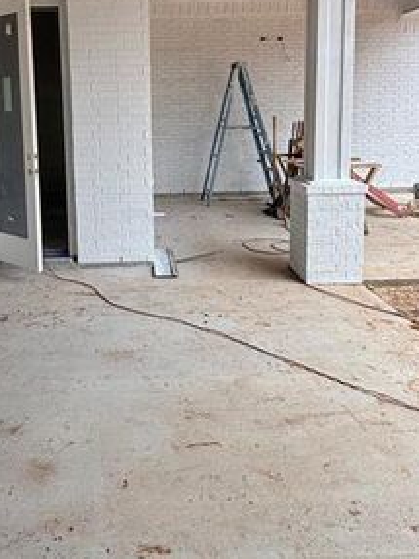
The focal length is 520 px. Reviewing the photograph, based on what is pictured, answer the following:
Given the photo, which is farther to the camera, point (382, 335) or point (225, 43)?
point (225, 43)

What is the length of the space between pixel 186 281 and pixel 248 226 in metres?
2.06

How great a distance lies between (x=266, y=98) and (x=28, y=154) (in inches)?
181

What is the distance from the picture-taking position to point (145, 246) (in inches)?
175

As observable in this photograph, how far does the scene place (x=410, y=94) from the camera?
25.3 feet

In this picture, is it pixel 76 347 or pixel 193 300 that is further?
pixel 193 300

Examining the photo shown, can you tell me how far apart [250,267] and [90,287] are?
4.49ft

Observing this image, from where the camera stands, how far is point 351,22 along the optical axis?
145 inches

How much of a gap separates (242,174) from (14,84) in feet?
14.6

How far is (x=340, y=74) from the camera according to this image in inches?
149

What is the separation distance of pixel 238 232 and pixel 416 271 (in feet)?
6.08

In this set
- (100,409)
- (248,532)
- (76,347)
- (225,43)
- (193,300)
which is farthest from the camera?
(225,43)

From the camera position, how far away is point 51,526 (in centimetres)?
186

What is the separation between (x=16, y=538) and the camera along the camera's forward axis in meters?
1.81

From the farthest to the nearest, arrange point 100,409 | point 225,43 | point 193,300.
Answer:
point 225,43
point 193,300
point 100,409

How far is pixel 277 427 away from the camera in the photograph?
2431 mm

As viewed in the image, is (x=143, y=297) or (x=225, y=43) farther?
(x=225, y=43)

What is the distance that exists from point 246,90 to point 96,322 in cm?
470

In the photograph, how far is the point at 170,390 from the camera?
8.76ft

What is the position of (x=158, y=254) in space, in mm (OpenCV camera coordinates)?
(-466, -250, 4698)

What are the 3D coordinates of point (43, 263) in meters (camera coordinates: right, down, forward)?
(-1.41, -0.14, 4.36)

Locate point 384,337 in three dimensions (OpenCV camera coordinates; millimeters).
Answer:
(992, 295, 3291)

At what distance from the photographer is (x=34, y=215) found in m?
3.99
